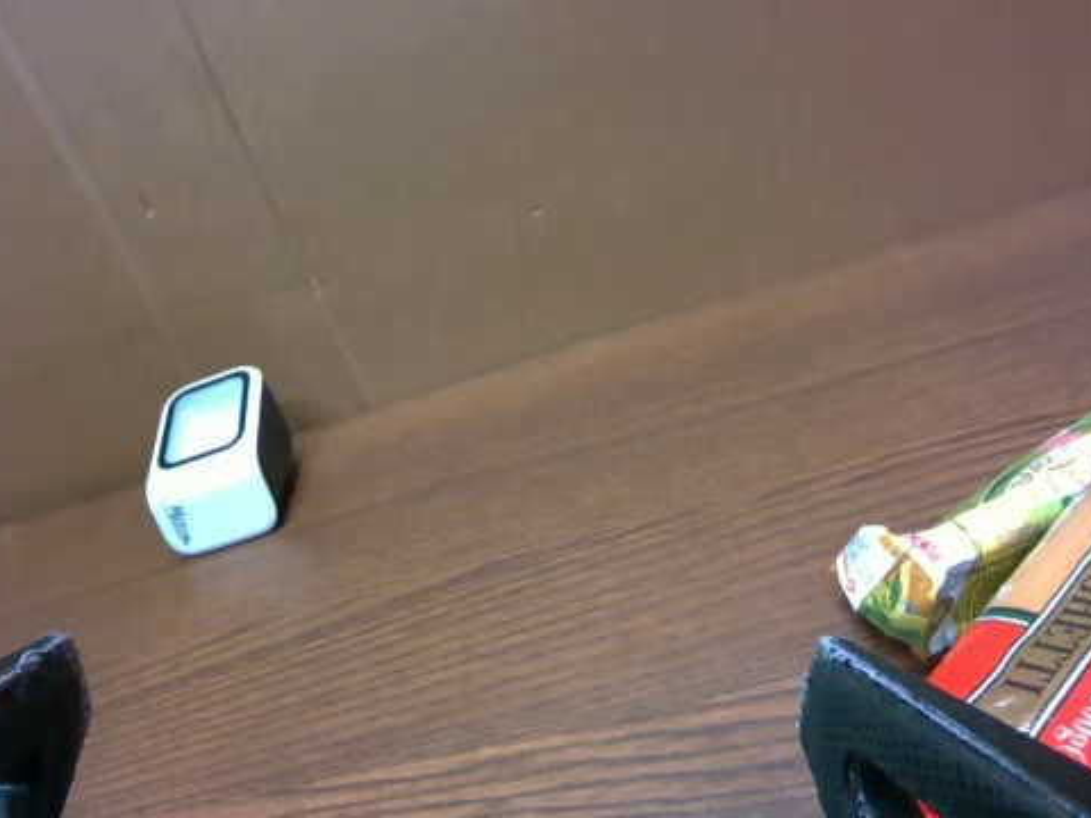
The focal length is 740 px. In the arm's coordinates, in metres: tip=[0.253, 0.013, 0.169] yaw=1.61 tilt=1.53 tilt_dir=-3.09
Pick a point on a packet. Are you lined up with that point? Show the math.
Packet: pixel (919, 578)
Where the gripper would land, going straight down: below the picture
Error right in the picture ≈ 0.121 m
Error up in the picture ≈ 0.128 m
Picture right, in the arm's axes = (cos(yaw), sin(yaw)) = (cos(1.61), sin(1.61)) = (-0.039, 0.999)
Picture up, in the arm's axes = (-sin(yaw), cos(yaw)) = (-0.999, -0.039)
Move = error right × picture right + error up × picture up = 0.121 × (-0.039, 0.999) + 0.128 × (-0.999, -0.039) = (-0.133, 0.116) m
Target = tip + move = (0.253, 0.013) + (-0.133, 0.116) = (0.120, 0.129) m
Distance to move = √((-0.133)² + 0.116²) = 0.176 m
Lined up (within 0.02 m)? 0.176 ≥ 0.02, so no
